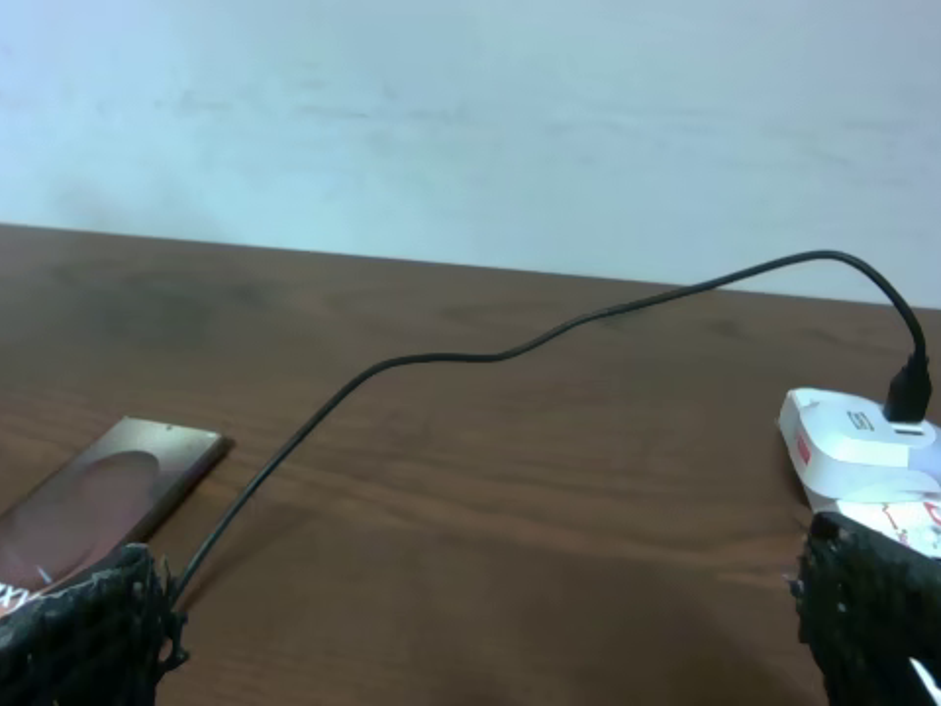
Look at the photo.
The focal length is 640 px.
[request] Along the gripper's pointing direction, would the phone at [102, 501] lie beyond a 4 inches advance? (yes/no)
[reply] Yes
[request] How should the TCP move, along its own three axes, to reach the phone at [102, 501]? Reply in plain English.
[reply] Move 7.3 inches left, 5.3 inches down and 7.5 inches forward.
